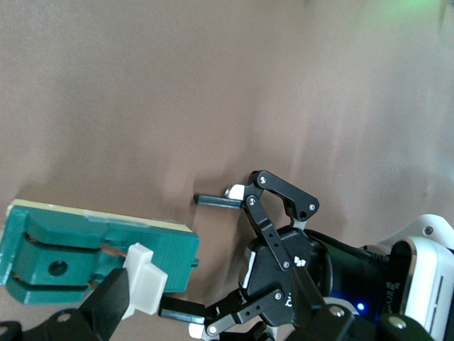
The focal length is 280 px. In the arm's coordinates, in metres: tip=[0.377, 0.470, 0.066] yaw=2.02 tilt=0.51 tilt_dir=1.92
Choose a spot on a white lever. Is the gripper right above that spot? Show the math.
White lever: pixel (145, 280)
Where the gripper would land: (184, 244)
Gap right in the picture ≈ -0.037 m
Gap up in the picture ≈ 0.003 m
Picture right, in the arm's axes = (cos(yaw), sin(yaw)) = (cos(2.02), sin(2.02)) = (-0.434, 0.901)
Picture up, in the arm's axes = (-sin(yaw), cos(yaw)) = (-0.901, -0.434)
Move = gap right × picture right + gap up × picture up = -0.037 × (-0.434, 0.901) + 0.003 × (-0.901, -0.434) = (0.013, -0.035) m
Target = tip + move = (0.377, 0.470) + (0.013, -0.035) = (0.390, 0.435) m
Distance to move = √(0.013² + (-0.035)²) = 0.037 m
Lined up (within 0.02 m)? 0.037 ≥ 0.02, so no
